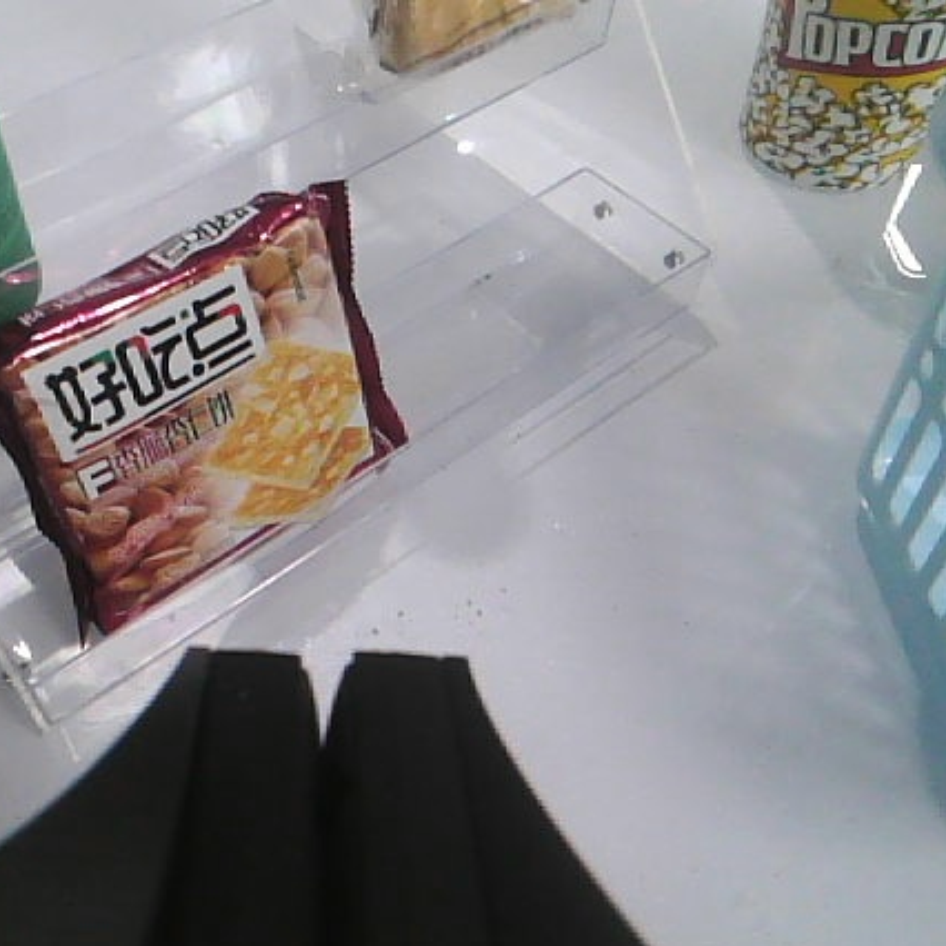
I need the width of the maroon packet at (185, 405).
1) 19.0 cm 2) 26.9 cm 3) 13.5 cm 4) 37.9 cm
3) 13.5 cm
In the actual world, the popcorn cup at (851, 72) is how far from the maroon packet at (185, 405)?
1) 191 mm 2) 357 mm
2) 357 mm
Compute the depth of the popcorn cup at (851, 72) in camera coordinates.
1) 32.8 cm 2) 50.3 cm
2) 50.3 cm
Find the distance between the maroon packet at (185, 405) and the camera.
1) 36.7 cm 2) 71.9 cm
1) 36.7 cm
